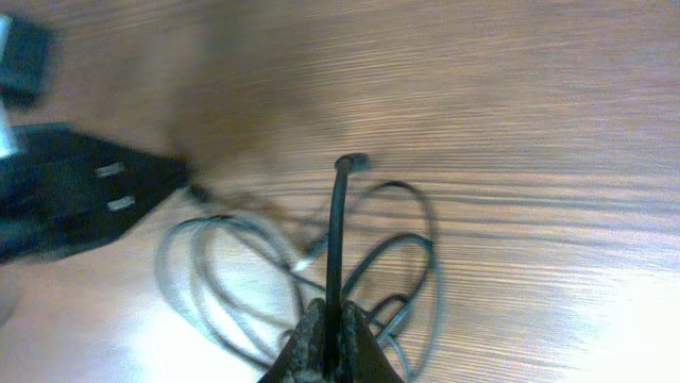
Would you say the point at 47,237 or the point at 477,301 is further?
the point at 477,301

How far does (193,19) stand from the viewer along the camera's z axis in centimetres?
26.1

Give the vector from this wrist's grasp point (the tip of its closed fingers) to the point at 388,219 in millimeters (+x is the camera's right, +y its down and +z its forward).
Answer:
(32, -17, 120)

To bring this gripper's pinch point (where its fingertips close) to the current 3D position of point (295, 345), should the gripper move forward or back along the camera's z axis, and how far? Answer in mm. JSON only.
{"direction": "back", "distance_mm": 27}

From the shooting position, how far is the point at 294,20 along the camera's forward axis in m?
0.232

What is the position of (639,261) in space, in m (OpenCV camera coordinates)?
(0.151, 0.035, 0.171)

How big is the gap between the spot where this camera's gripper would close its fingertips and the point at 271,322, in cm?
17.1

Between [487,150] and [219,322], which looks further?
[219,322]

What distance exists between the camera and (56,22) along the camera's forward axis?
0.316 metres

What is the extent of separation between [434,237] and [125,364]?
11.48 inches

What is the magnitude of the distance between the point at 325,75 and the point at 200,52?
0.349 ft

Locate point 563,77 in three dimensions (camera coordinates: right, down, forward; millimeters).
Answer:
(119, -59, 179)

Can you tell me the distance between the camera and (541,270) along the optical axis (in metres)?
0.187

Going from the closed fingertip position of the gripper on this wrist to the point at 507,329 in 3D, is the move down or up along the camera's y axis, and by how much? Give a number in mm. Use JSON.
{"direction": "down", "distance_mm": 44}

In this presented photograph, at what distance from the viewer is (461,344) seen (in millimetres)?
203

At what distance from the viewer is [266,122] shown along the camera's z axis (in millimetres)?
243

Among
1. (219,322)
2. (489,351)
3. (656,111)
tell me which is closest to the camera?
(656,111)

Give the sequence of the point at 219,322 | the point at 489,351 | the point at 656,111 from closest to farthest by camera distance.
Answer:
the point at 656,111, the point at 489,351, the point at 219,322

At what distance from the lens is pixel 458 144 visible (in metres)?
0.199

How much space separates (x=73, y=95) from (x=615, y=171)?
0.413 metres

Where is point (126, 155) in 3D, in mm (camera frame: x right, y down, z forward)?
(-130, -21, 212)

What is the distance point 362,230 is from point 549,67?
0.453ft

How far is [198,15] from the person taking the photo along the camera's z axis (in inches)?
10.22

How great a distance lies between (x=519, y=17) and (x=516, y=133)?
62 mm

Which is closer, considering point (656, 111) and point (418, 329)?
point (656, 111)

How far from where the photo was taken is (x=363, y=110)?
218 millimetres

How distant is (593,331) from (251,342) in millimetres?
216
